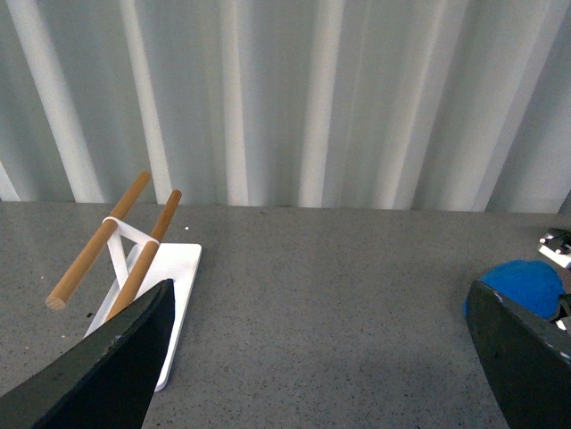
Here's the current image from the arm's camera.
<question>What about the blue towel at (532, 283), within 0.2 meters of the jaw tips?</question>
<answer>No.</answer>
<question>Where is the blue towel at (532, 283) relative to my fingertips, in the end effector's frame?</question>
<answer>Right by 0.269 meters, down by 0.190 meters, forward by 0.229 meters.</answer>
